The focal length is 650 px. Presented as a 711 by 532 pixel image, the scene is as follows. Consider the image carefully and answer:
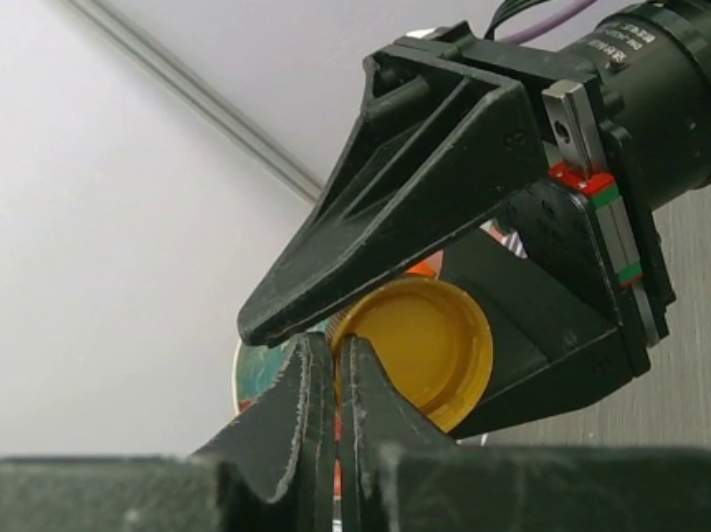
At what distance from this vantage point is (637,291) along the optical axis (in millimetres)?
165

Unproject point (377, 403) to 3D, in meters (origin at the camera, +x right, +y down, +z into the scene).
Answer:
(0.003, 0.021, 0.101)

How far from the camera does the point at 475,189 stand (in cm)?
14.0

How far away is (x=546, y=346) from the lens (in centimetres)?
16.8

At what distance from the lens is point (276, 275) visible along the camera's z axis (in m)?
0.150

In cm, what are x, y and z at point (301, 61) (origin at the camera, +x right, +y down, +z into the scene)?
(-7.0, -26.6, 84.7)

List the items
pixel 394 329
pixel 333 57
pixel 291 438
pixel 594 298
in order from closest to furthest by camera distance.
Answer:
pixel 291 438, pixel 394 329, pixel 594 298, pixel 333 57

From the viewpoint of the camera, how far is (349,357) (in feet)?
0.424

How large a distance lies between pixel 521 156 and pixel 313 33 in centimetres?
72.5

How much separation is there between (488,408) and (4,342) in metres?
0.657

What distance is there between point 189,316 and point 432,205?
72.7 centimetres

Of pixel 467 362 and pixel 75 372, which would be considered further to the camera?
pixel 75 372

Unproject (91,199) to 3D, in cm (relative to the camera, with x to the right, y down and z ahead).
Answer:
(-32.2, -8.2, 78.7)

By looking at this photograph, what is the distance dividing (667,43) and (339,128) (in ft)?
2.488

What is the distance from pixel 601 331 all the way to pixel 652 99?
0.063m

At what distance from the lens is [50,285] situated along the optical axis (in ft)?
2.378

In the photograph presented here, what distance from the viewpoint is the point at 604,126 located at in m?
0.151

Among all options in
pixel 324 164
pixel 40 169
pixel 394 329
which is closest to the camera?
pixel 394 329

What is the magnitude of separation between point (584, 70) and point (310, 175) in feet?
2.838

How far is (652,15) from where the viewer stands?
0.180 m

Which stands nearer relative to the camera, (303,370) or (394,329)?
(303,370)

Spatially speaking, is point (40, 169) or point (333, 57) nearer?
point (40, 169)

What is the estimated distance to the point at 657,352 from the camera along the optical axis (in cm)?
52.2
